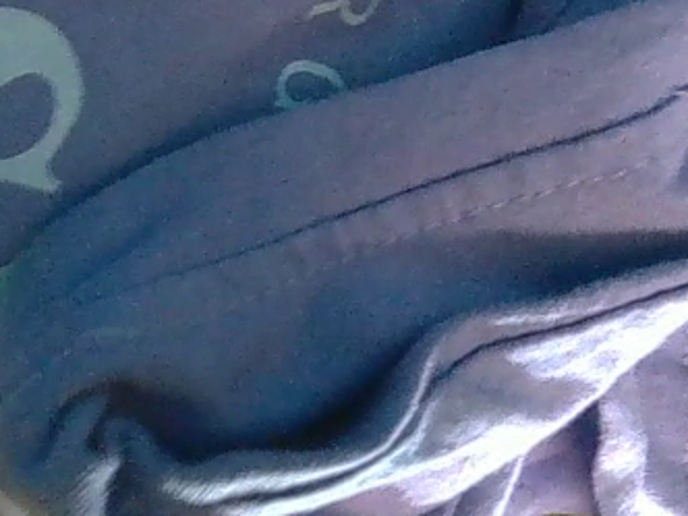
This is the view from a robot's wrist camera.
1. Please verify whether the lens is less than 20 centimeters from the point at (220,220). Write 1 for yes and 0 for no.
1
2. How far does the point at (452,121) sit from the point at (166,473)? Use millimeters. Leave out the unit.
55
